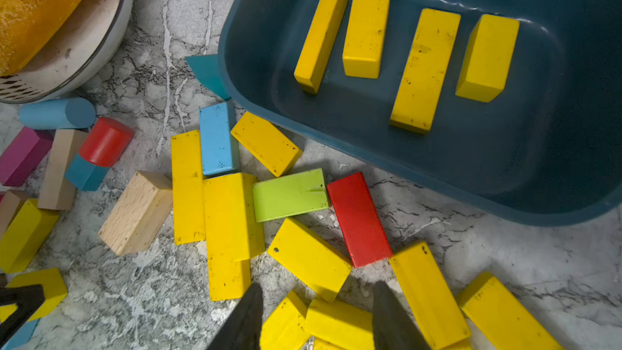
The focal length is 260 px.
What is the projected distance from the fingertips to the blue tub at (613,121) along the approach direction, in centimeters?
7 cm
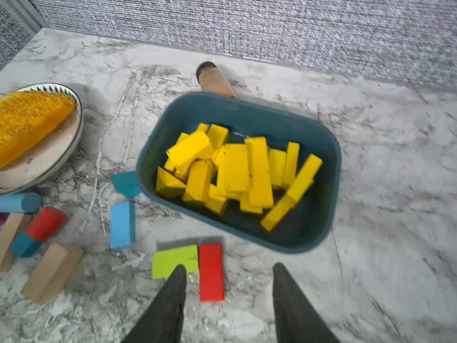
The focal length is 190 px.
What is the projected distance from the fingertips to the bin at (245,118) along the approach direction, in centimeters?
23 cm
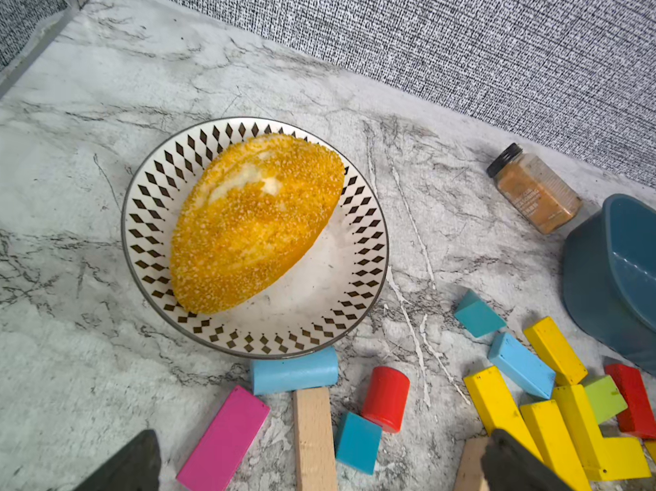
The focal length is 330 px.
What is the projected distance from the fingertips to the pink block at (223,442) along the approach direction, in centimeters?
7 cm
